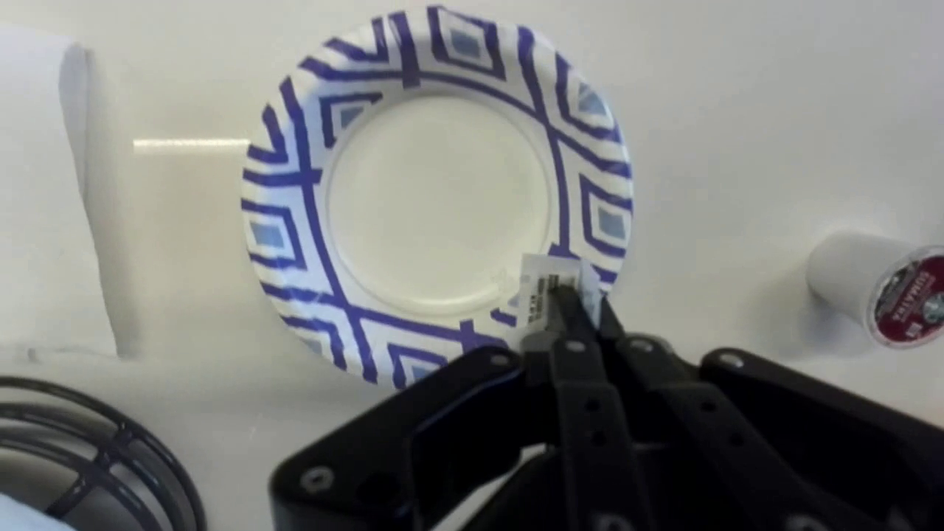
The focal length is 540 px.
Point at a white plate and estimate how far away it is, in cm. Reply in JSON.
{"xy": [442, 206], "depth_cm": 23.8}
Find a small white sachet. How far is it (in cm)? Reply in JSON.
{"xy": [535, 283], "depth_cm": 15.8}
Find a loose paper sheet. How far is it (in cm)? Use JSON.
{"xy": [44, 199], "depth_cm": 20.8}
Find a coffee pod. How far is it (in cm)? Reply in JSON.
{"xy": [855, 280], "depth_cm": 23.9}
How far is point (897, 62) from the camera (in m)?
0.242
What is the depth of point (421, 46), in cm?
18.8
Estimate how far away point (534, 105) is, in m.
0.213
